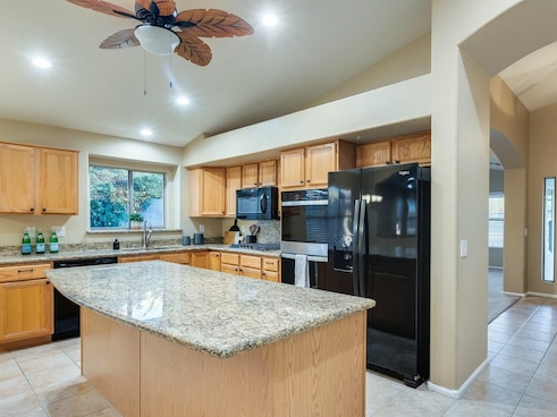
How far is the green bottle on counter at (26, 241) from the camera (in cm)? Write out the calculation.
Edges: (26, 229), (26, 254)
Actual size: about 29.5 cm
Apparent size = 254 - 229 = 25 px
Focal length: about 350 px
Distance from the camera = focal length * actual size / apparent size = 350 * 29.5 / 25 = 413.0 cm
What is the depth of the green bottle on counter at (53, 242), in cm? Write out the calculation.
Edges: (53, 229), (53, 253)
Actual size: about 28.4 cm
Apparent size = 253 - 229 = 24 px
Distance from the camera = focal length * actual size / apparent size = 350 * 28.4 / 24 = 414.2 cm
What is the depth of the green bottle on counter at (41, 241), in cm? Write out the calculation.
Edges: (40, 229), (40, 254)
Actual size: about 28.3 cm
Apparent size = 254 - 229 = 25 px
Distance from the camera = focal length * actual size / apparent size = 350 * 28.3 / 25 = 396.2 cm
